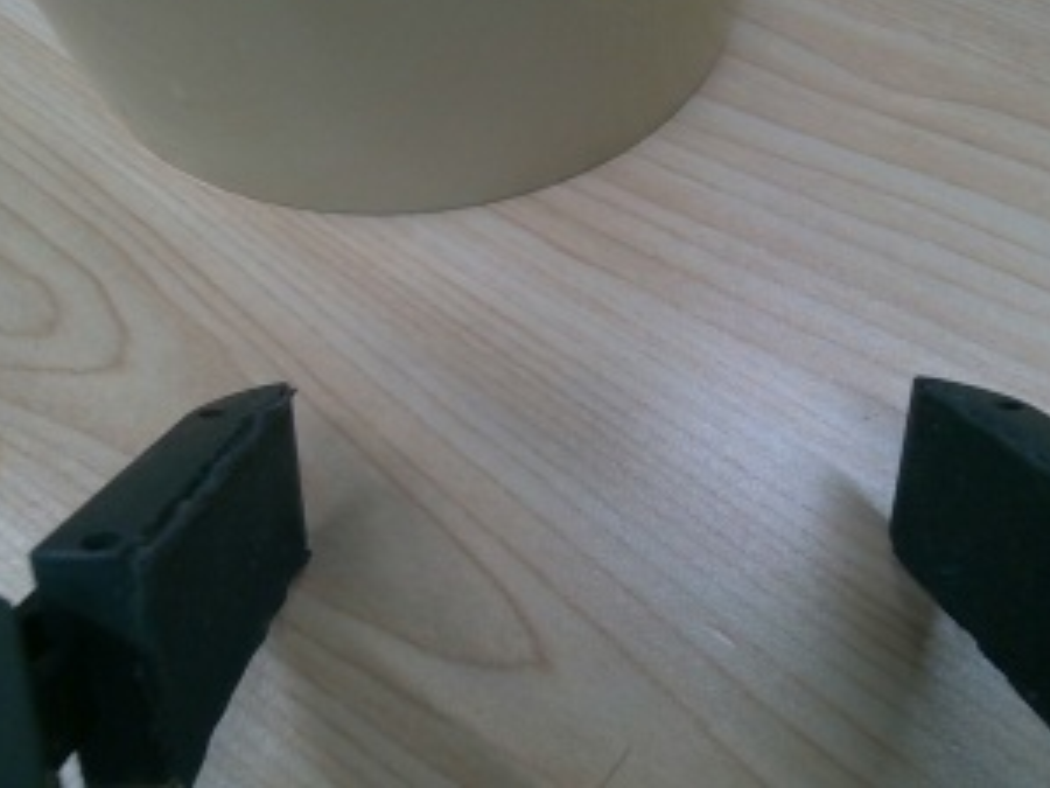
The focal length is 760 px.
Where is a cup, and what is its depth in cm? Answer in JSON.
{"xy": [362, 78], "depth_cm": 10.2}
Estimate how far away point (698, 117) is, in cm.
13.8
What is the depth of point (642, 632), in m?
0.10
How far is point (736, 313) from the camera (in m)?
0.12
